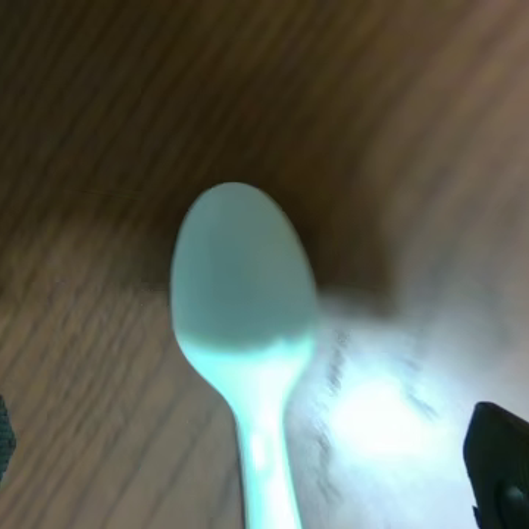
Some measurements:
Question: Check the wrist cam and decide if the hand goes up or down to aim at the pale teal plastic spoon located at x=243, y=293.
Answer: Up

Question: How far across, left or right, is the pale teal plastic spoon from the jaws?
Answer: Right 0.1 in

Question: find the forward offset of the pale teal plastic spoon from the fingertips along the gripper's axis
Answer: 1.0 in

